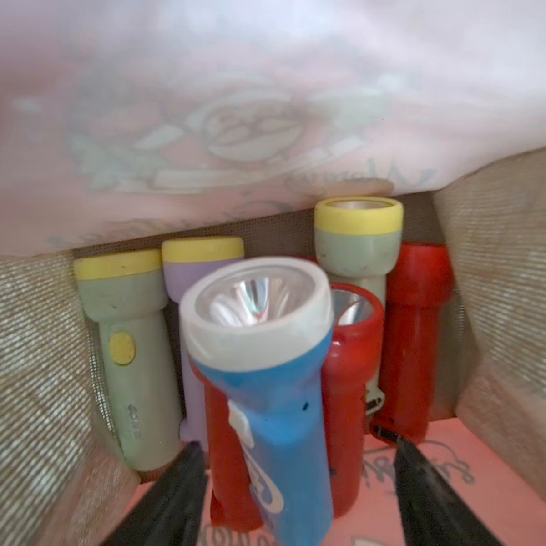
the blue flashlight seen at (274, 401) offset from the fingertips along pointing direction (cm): 0.9
